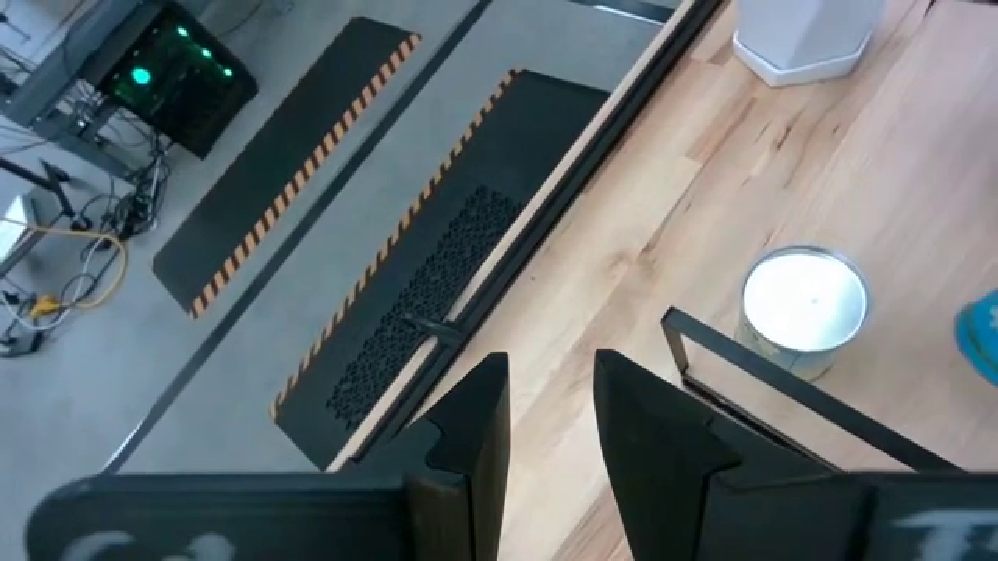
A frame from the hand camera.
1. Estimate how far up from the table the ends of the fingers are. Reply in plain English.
I'd estimate 14.1 inches.
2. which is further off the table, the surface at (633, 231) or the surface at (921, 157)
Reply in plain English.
The surface at (921, 157) is higher.
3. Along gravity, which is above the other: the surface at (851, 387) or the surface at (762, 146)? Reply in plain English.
It's the surface at (851, 387).
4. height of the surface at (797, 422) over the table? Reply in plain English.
Its height is 1.8 inches.
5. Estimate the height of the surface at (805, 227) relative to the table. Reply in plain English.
Its height is 1.7 inches.
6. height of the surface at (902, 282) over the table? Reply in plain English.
It's 1.7 inches up.
